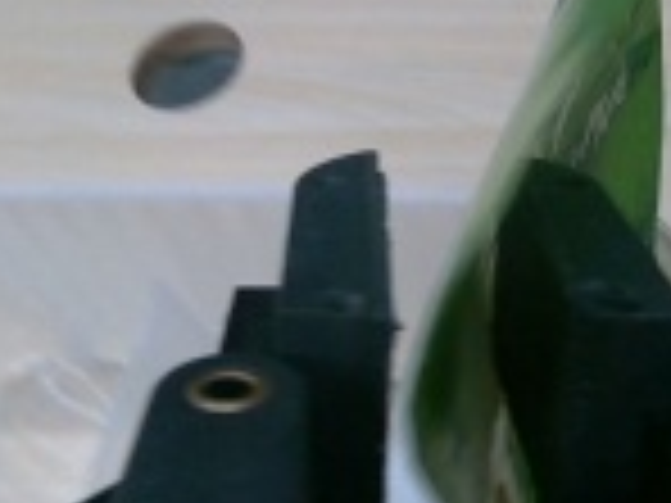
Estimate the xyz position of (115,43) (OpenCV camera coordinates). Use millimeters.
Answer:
(-96, -91, 427)

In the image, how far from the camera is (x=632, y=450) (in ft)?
0.250

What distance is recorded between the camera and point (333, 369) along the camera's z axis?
76 mm

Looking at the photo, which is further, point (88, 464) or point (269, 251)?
point (88, 464)

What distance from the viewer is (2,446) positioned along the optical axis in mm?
336

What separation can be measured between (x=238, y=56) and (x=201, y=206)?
16.6 cm

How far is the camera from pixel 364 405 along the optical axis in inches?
3.02

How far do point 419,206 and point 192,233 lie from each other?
0.065m

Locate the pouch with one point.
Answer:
(596, 61)

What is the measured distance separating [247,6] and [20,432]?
0.197 m

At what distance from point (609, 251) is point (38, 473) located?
0.283 metres

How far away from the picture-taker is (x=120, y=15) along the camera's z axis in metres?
0.435

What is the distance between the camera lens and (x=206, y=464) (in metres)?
0.064

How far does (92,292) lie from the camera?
30.4 centimetres

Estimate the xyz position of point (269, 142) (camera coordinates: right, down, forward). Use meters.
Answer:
(-0.025, -0.042, 0.379)

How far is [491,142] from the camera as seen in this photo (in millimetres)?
355
